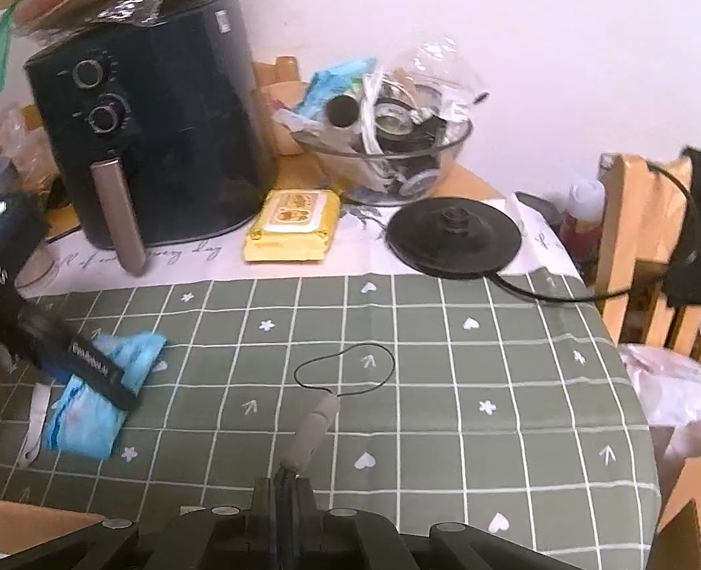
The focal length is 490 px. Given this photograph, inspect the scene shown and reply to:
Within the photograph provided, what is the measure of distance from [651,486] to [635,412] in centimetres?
6.7

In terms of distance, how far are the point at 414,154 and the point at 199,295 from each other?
278mm

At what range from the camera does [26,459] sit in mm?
355

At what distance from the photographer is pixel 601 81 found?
74.9cm

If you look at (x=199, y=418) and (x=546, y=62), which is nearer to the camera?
(x=199, y=418)

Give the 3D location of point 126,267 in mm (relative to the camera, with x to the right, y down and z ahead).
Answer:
(-246, -26, 514)

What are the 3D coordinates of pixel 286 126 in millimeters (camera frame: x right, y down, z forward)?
(-65, -174, 521)

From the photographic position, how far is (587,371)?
40.1 centimetres

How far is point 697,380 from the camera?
396 mm

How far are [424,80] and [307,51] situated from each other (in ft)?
0.796

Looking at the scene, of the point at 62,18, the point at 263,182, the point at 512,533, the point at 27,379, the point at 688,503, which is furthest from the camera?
the point at 263,182

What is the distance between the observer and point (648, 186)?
16.64 inches

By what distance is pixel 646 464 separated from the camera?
0.328 meters

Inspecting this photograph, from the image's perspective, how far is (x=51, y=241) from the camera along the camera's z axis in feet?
2.126

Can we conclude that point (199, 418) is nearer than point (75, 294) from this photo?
Yes

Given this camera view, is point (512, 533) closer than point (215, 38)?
Yes

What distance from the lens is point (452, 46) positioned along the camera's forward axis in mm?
619

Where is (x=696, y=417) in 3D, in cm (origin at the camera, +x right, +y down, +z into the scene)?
(33.6, 10.6, 37.9)

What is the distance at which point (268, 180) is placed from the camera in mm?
637

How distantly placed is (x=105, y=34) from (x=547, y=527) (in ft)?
1.890

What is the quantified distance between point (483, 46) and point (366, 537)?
82.8 cm

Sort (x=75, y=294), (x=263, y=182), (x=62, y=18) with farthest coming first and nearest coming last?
(x=263, y=182), (x=75, y=294), (x=62, y=18)

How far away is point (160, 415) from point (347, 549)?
0.351m
